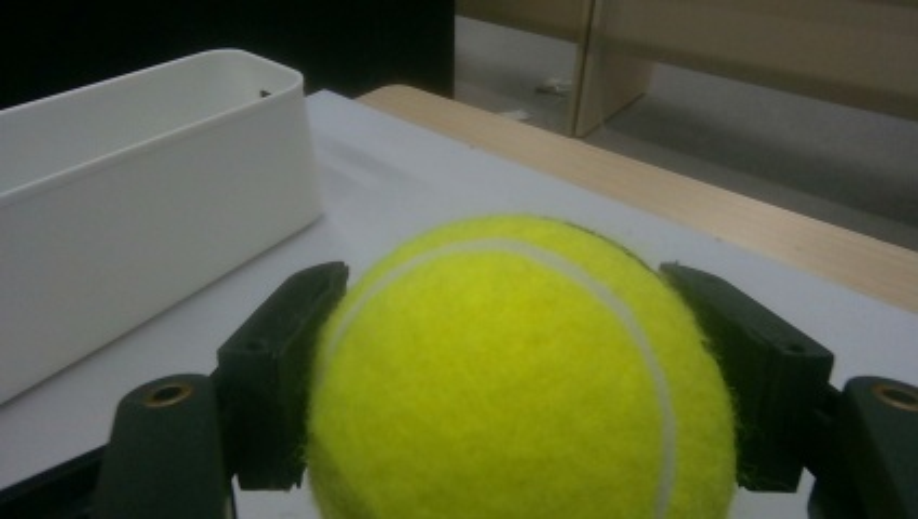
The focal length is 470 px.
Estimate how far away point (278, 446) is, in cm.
5.8
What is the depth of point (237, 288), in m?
0.278
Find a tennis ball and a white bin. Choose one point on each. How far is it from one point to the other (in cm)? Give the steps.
Tennis ball: pixel (520, 398), depth ~ 5.3 cm
White bin: pixel (156, 169), depth ~ 22.2 cm
Offset in the image plane ~ 16.1 cm
Depth offset = 22.2 - 5.3 = 16.9 cm
Total distance = sqrt(offset in the image plane**2 + depth offset**2) = sqrt(16.1**2 + 16.9**2) = 23.3 cm
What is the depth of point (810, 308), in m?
0.257
